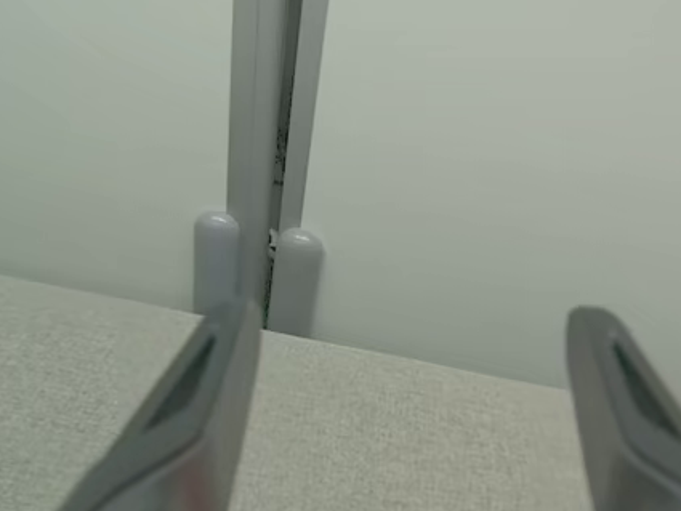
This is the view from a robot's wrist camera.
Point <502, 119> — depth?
59.1 centimetres

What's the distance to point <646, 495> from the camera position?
7.5 centimetres

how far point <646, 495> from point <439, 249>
59.4 centimetres

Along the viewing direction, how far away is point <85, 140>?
67.1 centimetres

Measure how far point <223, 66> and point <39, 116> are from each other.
16.7 centimetres

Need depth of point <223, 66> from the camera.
61.4 centimetres

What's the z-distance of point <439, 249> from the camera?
66.7 centimetres

